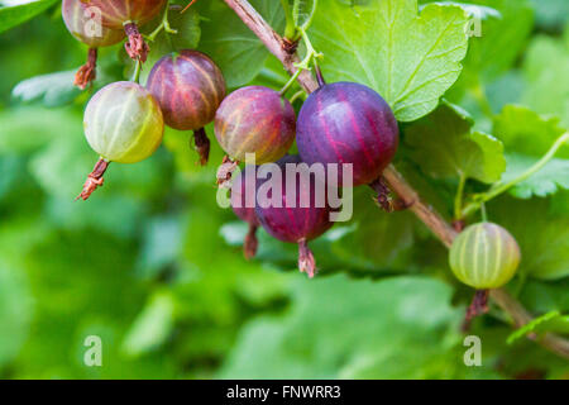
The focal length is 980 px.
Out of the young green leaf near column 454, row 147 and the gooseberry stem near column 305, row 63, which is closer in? Between the gooseberry stem near column 305, row 63 and the young green leaf near column 454, row 147, the nearer to the camera turns out to be the gooseberry stem.
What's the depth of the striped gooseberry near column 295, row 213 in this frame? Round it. The striped gooseberry near column 295, row 213 is at a depth of 8 in.
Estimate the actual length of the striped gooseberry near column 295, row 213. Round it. At full length, the striped gooseberry near column 295, row 213 measures close to 1 in.
